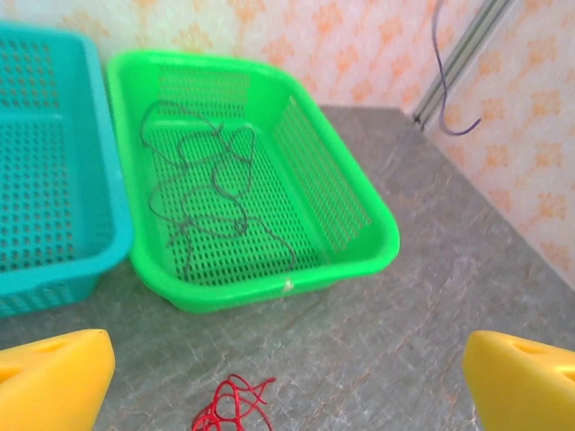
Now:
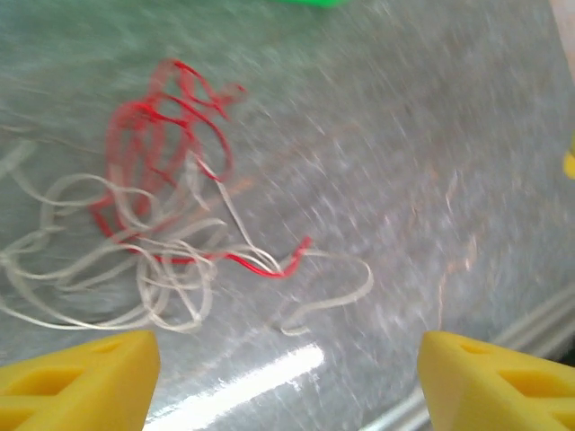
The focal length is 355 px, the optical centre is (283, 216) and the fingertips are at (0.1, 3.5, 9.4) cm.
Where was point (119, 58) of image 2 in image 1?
[190, 371]
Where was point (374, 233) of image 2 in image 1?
out of view
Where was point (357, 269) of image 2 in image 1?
out of view
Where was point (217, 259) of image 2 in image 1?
out of view
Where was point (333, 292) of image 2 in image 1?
out of view
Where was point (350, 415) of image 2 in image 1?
out of view
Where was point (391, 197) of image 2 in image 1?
out of view
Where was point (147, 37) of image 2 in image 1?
[207, 349]
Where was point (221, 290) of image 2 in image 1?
out of view
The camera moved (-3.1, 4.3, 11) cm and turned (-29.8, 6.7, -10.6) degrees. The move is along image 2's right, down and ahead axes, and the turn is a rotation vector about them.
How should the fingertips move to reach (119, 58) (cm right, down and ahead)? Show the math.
In image 1: (190, 371)
Lens distortion: small
With the camera's turn undone = (190, 371) rotated by (29.8, -6.7, 10.6) degrees = (142, 158)
Shift in y = 158 - 58 = 100 px
Pixels from centre = 158 - 216 = -58 px
Depth = (focal length * move down - pixels from centre * move ahead) / shift = (355 * 4.3 - (-58) * 11) / 100 = (1526.5 - (-638)) / 100 = 2164.5 / 100 = 21.6 cm
Right of the camera ≈ -10.1 cm
Down from the camera ≈ -9.8 cm
From the fingertips = (right, down, depth) - fingertips = (-10.1, -9.8, 21.6) - (0.1, 3.5, 9.4) = (-10.2, -13.3, 12.2) cm
Would closing now pinch that exact spot? no
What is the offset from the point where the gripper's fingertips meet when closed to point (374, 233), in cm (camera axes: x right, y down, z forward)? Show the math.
In image 1: out of view, so can't triangulate
Depth by eye ≈ 28.2 cm
Right of the camera = (x - centre x) * depth / focal length = (374 - 283) * 28.2 / 355 = 7.2 cm
Down from the camera = (y - centre y) * depth / focal length = (233 - 216) * 28.2 / 355 = 1.4 cm
From the fingertips = (right, down, depth) - fingertips = (7.2, 1.4, 28.2) - (0.1, 3.5, 9.4) = (7.1, -2.1, 18.8) cm
Would closing now pinch that exact spot? no
